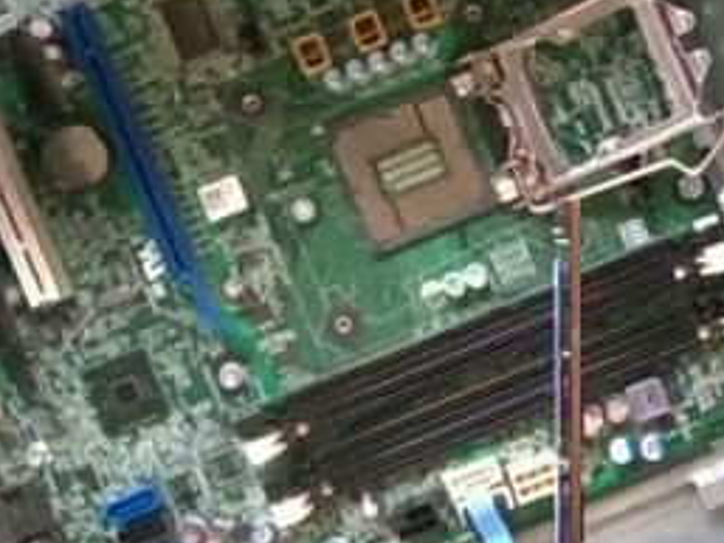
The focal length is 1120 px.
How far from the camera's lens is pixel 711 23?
0.303 metres

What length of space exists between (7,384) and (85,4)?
121 millimetres

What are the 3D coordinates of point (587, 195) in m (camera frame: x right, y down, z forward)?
(0.069, -0.023, 0.335)

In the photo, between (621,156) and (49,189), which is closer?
(621,156)

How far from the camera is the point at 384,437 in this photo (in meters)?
0.348

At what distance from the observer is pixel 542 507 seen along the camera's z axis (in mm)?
348

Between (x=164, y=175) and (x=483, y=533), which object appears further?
(x=164, y=175)

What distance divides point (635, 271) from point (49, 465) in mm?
194

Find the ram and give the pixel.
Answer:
[564, 482]

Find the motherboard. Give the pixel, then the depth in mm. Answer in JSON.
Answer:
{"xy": [294, 257], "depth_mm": 354}

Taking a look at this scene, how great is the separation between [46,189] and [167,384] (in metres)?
0.071

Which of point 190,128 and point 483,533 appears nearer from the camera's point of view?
point 483,533

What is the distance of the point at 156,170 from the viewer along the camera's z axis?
0.351 meters

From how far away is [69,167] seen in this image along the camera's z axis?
0.352 meters

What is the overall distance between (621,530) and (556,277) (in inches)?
3.55

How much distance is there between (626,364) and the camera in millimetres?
340

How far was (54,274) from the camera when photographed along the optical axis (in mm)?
351

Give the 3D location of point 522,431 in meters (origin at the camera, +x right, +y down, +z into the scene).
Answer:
(0.051, 0.051, 0.347)

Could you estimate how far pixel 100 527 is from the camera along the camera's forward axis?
36.2cm
